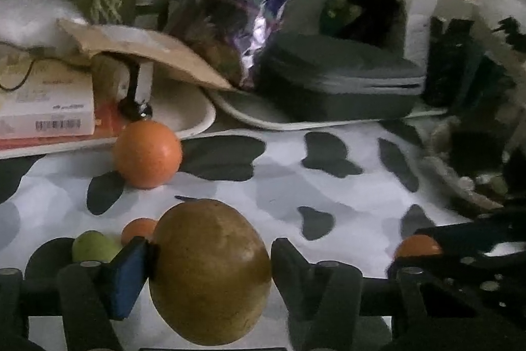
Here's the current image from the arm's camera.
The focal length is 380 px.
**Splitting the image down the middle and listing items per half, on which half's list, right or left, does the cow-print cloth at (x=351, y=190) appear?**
right

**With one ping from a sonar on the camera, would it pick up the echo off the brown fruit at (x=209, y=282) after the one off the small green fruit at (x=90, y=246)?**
no

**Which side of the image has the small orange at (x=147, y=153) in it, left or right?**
left

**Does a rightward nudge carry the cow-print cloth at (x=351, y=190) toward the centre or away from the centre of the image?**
away from the centre

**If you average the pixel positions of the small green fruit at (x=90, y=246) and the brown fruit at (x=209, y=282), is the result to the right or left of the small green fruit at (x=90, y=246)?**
right

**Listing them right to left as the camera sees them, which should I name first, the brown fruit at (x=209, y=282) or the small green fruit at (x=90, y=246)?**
the brown fruit

